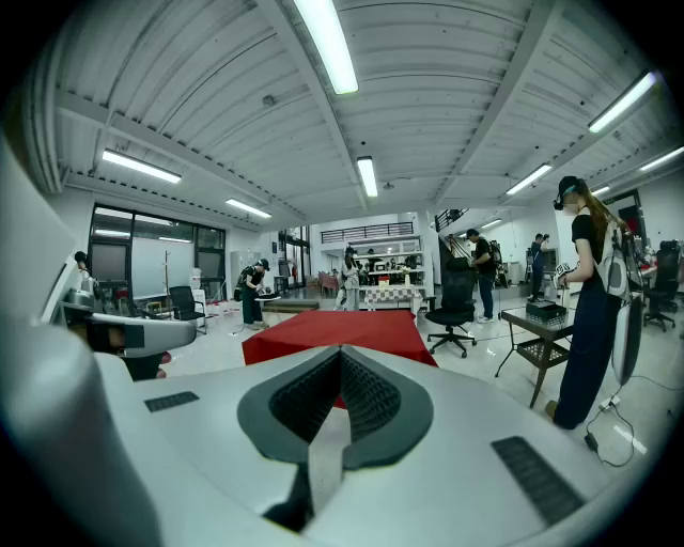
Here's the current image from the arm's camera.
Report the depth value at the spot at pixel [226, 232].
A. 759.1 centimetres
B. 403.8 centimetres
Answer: B. 403.8 centimetres
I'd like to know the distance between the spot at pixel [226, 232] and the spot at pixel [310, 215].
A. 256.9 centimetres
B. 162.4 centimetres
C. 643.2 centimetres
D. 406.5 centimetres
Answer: A. 256.9 centimetres
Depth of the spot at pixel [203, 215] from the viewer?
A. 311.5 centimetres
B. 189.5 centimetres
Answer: A. 311.5 centimetres
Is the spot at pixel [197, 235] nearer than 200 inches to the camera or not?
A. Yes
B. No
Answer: A. Yes
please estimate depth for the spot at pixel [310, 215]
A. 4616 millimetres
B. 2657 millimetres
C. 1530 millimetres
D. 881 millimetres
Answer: A. 4616 millimetres
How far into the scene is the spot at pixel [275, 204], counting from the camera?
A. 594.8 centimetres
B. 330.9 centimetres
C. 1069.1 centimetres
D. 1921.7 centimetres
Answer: B. 330.9 centimetres
